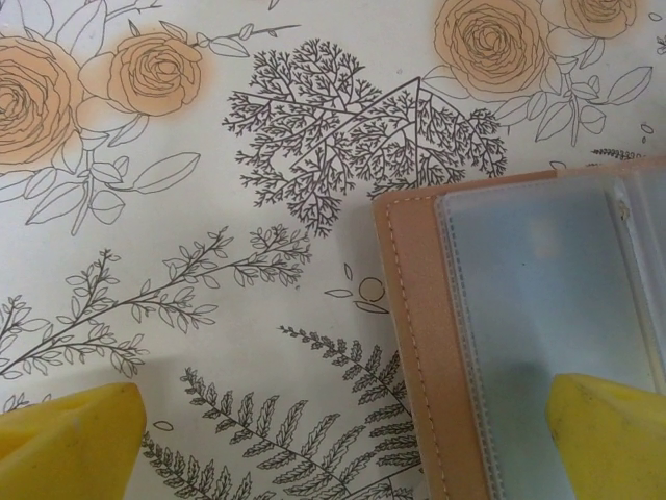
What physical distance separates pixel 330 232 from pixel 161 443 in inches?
2.91

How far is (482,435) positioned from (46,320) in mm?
122

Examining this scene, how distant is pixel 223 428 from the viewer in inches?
4.36

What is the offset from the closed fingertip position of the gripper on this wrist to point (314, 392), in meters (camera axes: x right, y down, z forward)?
(-0.008, 0.005, 0.020)

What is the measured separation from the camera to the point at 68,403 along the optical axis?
0.08 m

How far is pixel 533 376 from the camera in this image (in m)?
0.11

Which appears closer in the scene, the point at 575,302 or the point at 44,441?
the point at 44,441

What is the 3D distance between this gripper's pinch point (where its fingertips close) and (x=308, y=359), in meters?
0.02

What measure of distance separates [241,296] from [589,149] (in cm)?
11.9

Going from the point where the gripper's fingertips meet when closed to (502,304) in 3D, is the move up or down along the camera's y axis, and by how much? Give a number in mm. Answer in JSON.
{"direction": "up", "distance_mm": 19}

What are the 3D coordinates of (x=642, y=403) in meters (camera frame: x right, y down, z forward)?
(0.056, 0.028, 0.074)

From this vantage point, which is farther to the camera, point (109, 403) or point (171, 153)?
point (171, 153)

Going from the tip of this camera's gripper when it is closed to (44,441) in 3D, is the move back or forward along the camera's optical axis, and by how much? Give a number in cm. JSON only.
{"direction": "back", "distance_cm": 2.7}

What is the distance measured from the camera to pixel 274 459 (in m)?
0.11

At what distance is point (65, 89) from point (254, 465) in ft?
0.39

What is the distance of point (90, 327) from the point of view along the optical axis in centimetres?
11.0

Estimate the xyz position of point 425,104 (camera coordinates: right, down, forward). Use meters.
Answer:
(0.028, -0.046, 0.126)

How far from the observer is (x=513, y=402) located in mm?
109

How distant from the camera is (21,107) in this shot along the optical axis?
4.52 inches

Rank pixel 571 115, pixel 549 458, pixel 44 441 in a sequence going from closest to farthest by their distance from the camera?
pixel 44 441, pixel 549 458, pixel 571 115

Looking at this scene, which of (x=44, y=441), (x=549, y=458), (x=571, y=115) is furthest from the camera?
(x=571, y=115)

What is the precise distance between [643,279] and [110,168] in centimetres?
16.1

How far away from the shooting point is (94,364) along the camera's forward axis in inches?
4.30

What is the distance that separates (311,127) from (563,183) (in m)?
0.08

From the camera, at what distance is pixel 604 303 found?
11.8 centimetres

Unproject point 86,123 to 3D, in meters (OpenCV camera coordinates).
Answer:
(-0.072, -0.037, 0.116)

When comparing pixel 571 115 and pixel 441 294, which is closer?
pixel 441 294
